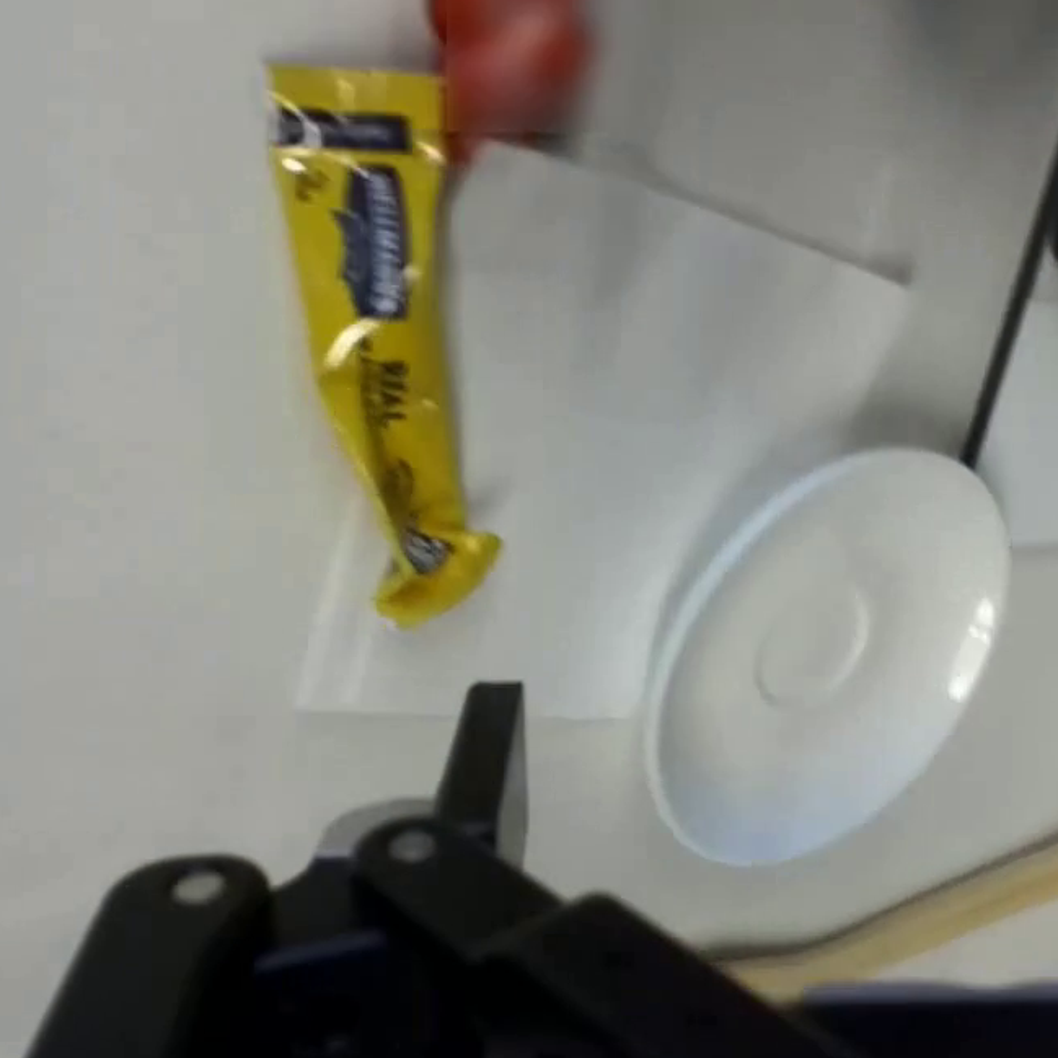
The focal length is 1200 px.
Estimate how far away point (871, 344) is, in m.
0.287
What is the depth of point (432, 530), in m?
0.237
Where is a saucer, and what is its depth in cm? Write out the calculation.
Location: (828, 656)
Endpoints: (672, 831), (979, 478)
Span in the image = sqrt((979 - 672)^2 + (831 - 478)^2) = 468 px
Physical span ≈ 12.2 cm
Depth = focal length * physical span / span in the image = 1200 * 12.2 / 468 = 31.3 cm
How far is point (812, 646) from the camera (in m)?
0.325
